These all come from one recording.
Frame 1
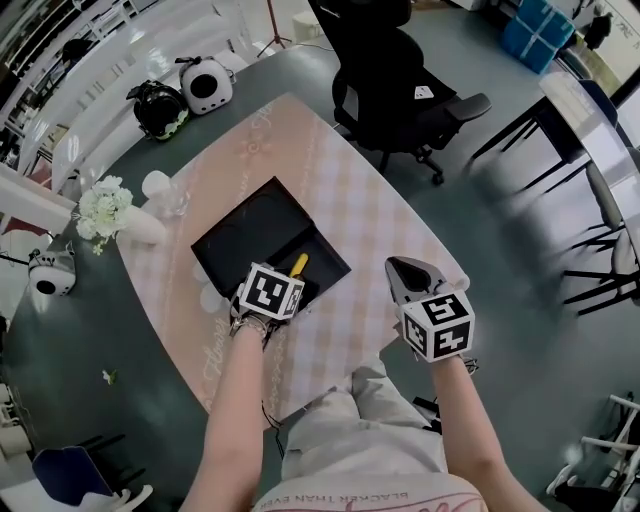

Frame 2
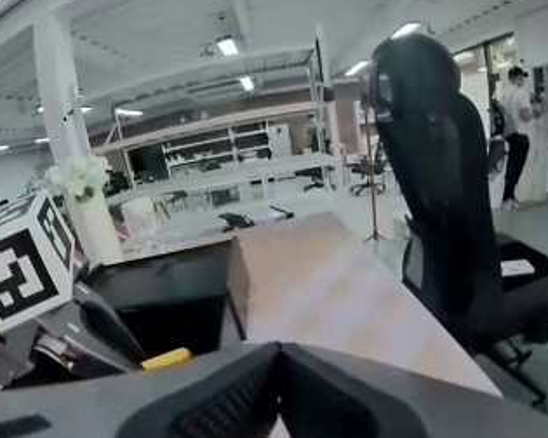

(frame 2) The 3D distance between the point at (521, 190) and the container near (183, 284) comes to 4.10 m.
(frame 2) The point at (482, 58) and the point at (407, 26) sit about 2.17 m from each other.
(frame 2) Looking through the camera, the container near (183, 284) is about 0.29 m away.
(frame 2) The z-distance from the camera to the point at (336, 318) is 0.31 m.
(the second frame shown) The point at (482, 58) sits 3.60 m from the camera.
